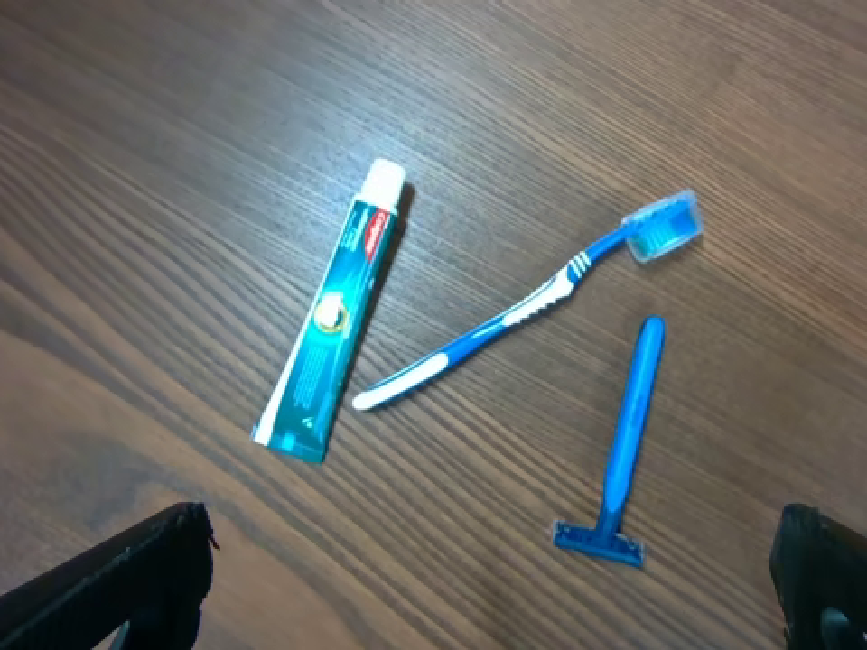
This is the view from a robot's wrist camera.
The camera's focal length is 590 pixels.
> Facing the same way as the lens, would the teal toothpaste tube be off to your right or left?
left
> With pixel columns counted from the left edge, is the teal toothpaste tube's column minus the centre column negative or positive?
negative
